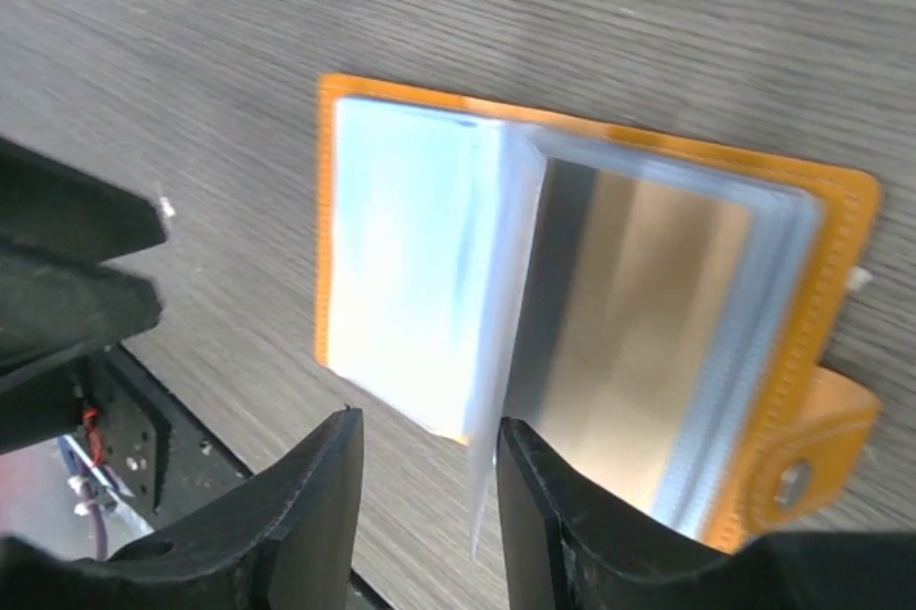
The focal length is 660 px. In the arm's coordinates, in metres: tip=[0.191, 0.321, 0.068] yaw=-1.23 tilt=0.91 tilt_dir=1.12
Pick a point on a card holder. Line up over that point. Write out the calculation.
Card holder: at (448, 167)
Where the gripper would land: (539, 380)
Error right in the picture ≈ -0.032 m
Error up in the picture ≈ 0.056 m
Picture right, in the arm's axes = (cos(yaw), sin(yaw)) = (cos(-1.23), sin(-1.23)) = (0.334, -0.942)
Picture up, in the arm's axes = (-sin(yaw), cos(yaw)) = (0.942, 0.334)
Move = error right × picture right + error up × picture up = -0.032 × (0.334, -0.942) + 0.056 × (0.942, 0.334) = (0.042, 0.049) m
Target = tip + move = (0.191, 0.321) + (0.042, 0.049) = (0.233, 0.370) m
Distance to move = √(0.042² + 0.049²) = 0.065 m
Lined up already (within 0.02 m)? 0.065 ≥ 0.02, so no
